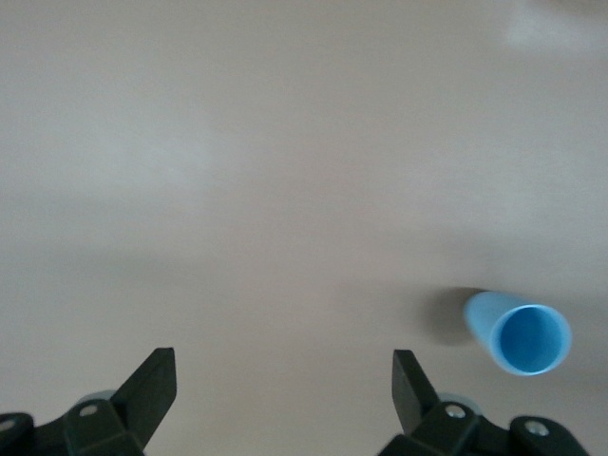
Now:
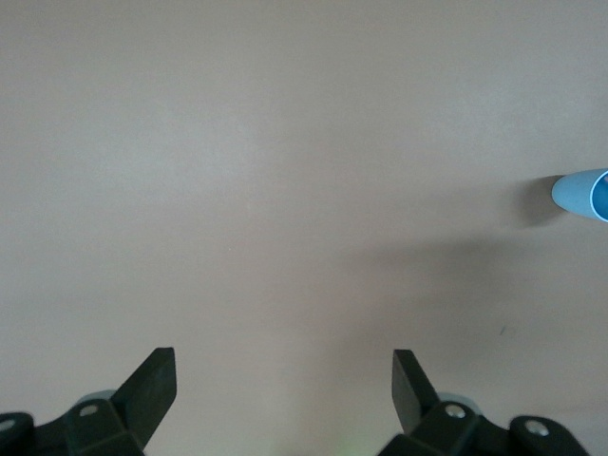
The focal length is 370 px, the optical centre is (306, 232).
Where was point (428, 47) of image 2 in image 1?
[349, 98]
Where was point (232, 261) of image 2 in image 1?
[59, 300]
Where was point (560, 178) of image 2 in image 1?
[479, 293]
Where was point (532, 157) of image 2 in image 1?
[450, 259]
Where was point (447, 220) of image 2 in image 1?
[332, 312]
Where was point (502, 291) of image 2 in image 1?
[383, 413]
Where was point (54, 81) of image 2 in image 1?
out of view
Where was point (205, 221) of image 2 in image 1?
[36, 244]
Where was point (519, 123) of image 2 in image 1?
[441, 214]
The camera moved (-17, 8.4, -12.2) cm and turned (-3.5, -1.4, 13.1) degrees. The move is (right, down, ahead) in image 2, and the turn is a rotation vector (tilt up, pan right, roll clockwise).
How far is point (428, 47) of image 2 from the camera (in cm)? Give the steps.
In image 1: (349, 98)
Lens distortion: small
With the camera's turn undone = (349, 98) rotated by (3.5, 1.4, -13.1) degrees = (324, 64)
Disparity in x = 324 − 428 = -104 px
Pixels from centre = 324 − 306 = 18 px
Depth = (focal length × move right − pixels from centre × move ahead) / disparity = (370 × (-17) − 18 × (-12.2)) / (-104) = (-6290 − (-219.6)) / (-104) = -6070.4 / (-104) = 58.4 cm
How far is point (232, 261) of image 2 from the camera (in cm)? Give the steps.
In image 1: (59, 300)
Lens distortion: small
With the camera's turn undone = (59, 300) rotated by (3.5, 1.4, -13.1) degrees = (94, 328)
Disparity in x = 94 − 232 = -138 px
Pixels from centre = 94 − 306 = -212 px
Depth = (focal length × move right − pixels from centre × move ahead) / disparity = (370 × (-17) − (-212) × (-12.2)) / (-138) = (-6290 − 2586.4) / (-138) = -8876.4 / (-138) = 64.3 cm
